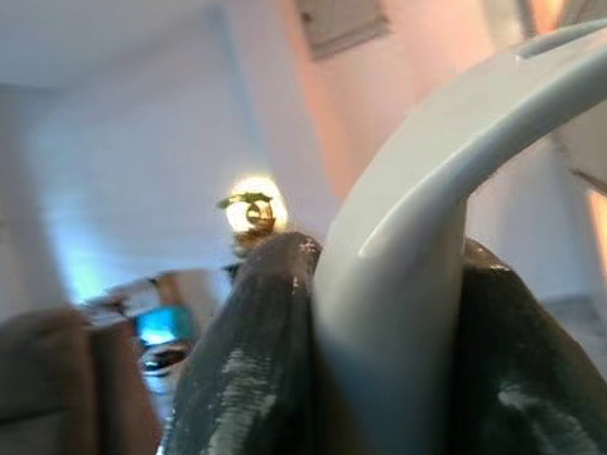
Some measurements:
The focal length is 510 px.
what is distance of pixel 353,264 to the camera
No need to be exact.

6 centimetres.

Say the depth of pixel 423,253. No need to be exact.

Approximately 6 centimetres.

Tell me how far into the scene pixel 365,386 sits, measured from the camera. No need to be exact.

Estimated at 6 centimetres.

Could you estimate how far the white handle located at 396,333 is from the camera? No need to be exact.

6 centimetres, roughly.

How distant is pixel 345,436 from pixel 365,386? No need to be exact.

Estimated: 1 centimetre.

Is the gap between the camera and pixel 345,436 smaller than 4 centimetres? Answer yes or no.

no

